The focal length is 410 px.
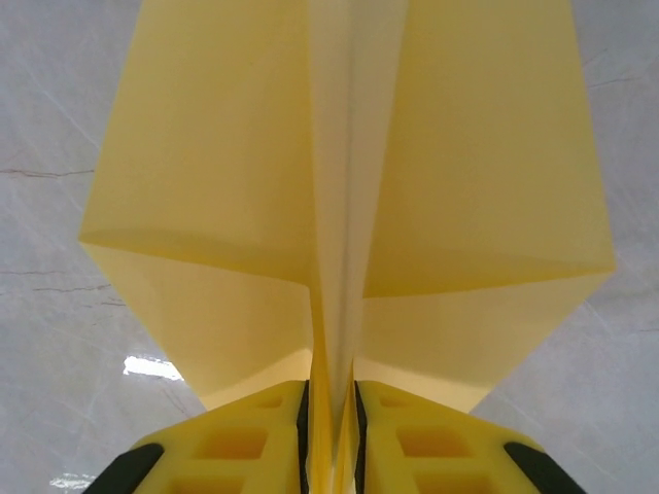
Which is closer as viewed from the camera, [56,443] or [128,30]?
[128,30]

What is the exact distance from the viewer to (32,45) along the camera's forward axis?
0.304ft

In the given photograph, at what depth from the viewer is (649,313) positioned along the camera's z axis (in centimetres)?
10.7

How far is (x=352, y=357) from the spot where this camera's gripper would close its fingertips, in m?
0.019

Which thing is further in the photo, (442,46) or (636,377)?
(636,377)

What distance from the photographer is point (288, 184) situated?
3.88 inches

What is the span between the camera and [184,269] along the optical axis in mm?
105

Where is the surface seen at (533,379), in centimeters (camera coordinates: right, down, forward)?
(5.9, 3.7, 11.4)

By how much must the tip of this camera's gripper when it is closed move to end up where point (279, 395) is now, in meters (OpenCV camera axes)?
(-0.010, -0.006, -0.012)

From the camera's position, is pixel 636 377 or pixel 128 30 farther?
pixel 636 377

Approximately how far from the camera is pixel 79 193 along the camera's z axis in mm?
102

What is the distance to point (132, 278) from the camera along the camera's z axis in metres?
0.107

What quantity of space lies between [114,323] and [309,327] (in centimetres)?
5.5

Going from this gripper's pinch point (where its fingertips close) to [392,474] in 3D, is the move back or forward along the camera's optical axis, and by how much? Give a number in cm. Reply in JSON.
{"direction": "back", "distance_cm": 3.8}

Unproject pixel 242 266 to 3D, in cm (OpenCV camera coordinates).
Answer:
(-2.1, 0.4, 10.4)

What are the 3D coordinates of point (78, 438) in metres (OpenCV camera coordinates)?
(-0.076, 0.059, 0.124)

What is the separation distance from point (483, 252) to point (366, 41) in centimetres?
5.8

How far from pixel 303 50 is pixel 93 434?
0.126m

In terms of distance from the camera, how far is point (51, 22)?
3.59 inches

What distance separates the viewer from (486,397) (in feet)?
0.378

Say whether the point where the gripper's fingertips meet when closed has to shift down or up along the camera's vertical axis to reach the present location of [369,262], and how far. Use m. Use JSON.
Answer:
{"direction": "up", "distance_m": 0.031}

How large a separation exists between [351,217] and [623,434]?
0.104 m

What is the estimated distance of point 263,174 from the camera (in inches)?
3.86

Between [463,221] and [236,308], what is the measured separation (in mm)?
62
